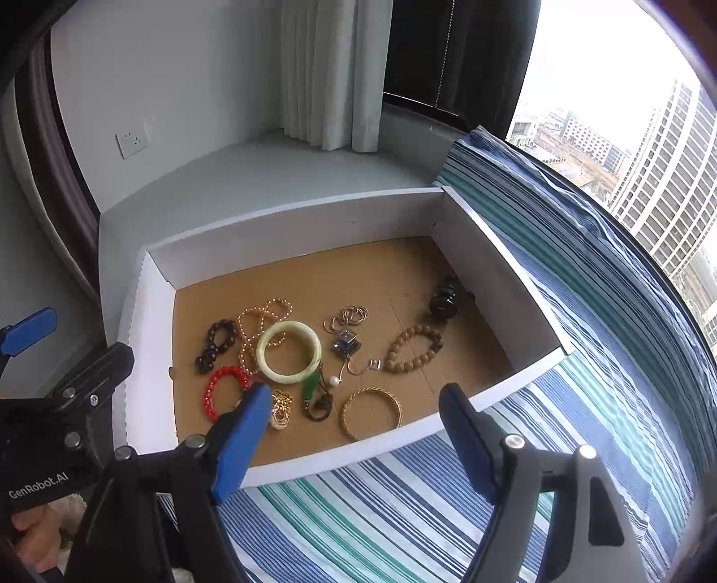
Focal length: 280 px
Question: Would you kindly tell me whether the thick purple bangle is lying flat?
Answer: The thick bangle is pale green, not purple.

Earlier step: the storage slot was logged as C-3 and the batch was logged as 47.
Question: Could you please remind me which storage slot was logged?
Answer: Slot C-3

Question: What is the direct line distance between the box @ [153, 341] and point [475, 453], in mm? Digits only.
Answer: 348

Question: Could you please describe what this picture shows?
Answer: A shallow white-sided box holding bracelets, bangles, a beaded chain and other small accessories sits near a window, with black and blue gripper parts in the foreground.

Question: I need to know which is nearer the camera, point [408, 181] or the box @ [153, 341].
Answer: box @ [153, 341]

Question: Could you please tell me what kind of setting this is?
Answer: It is an indoor spot beside a window, with a striped cloth spread over the surface.

